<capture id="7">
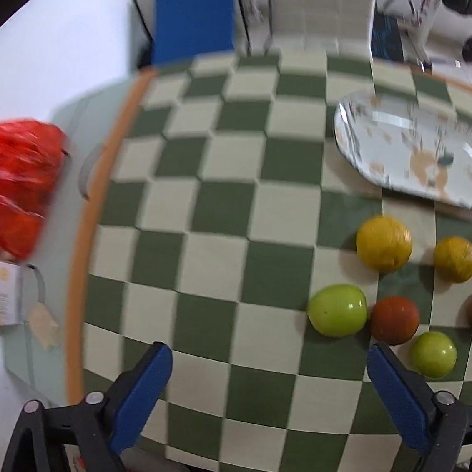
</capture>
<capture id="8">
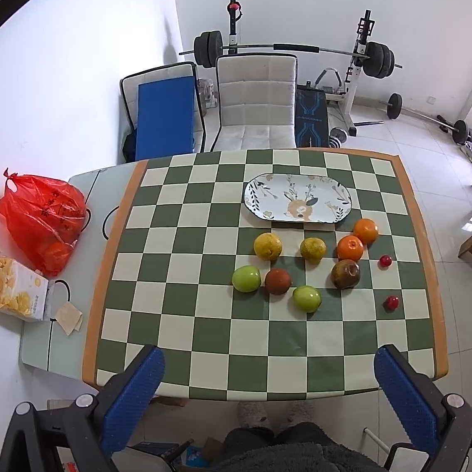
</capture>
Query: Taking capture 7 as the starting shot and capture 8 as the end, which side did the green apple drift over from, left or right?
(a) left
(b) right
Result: b
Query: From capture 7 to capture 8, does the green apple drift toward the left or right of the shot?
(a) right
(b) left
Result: b
